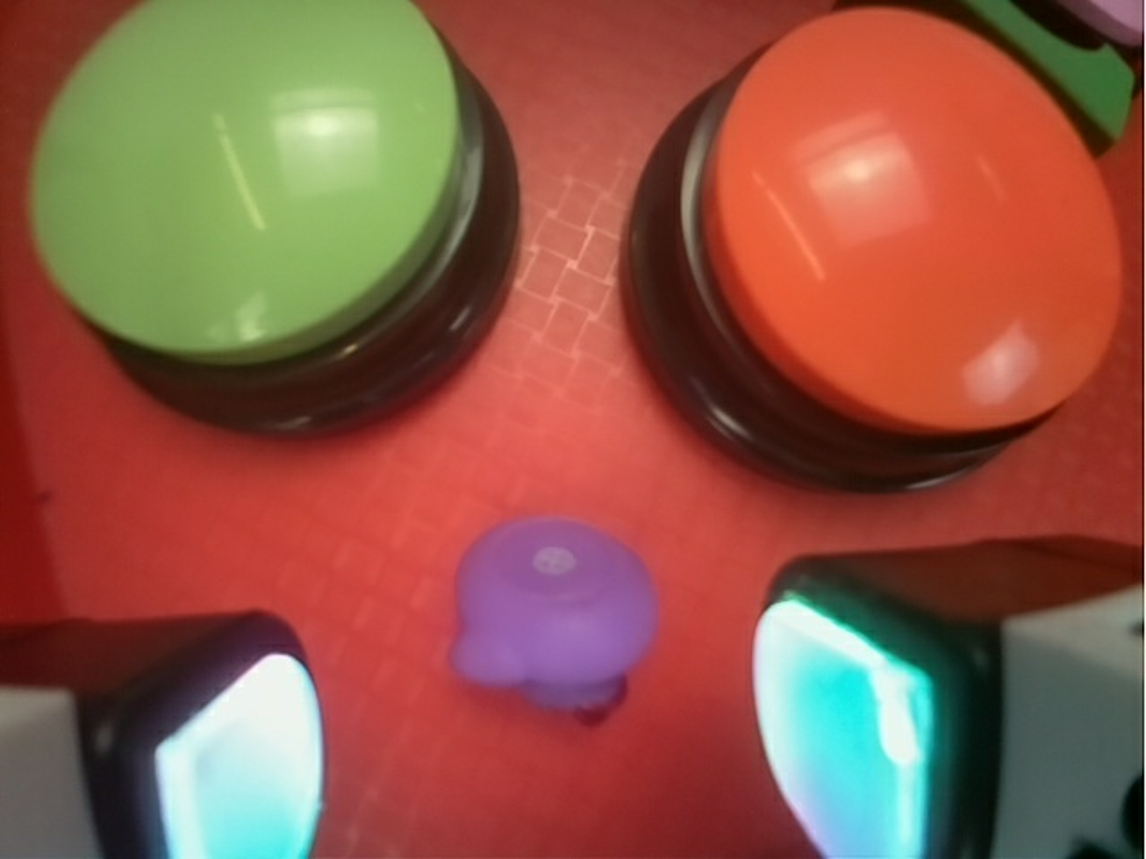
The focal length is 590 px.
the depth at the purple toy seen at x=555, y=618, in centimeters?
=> About 8.2 centimeters from the camera.
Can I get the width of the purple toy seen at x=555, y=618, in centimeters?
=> About 3.0 centimeters across.
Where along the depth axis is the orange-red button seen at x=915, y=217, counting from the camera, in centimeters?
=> I'd say 8.2 centimeters.
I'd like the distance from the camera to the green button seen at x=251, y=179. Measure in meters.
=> Estimated at 0.084 meters.
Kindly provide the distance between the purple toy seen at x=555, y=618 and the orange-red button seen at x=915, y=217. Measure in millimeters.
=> 77 millimeters
